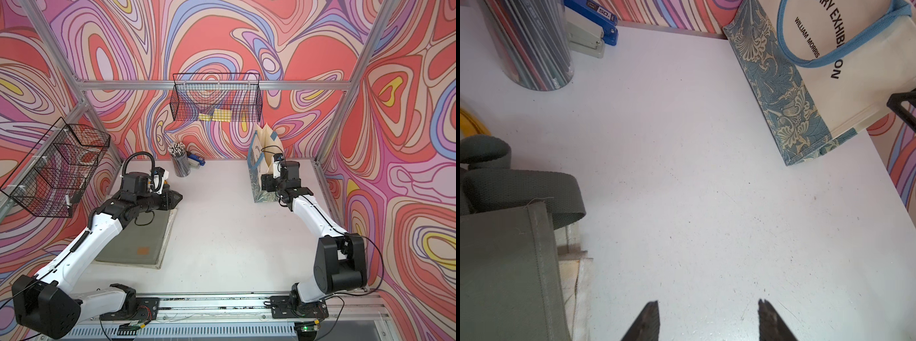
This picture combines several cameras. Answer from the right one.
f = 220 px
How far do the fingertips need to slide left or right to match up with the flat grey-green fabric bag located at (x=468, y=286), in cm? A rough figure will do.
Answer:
left by 19 cm
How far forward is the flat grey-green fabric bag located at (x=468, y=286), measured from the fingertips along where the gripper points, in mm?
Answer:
65 mm
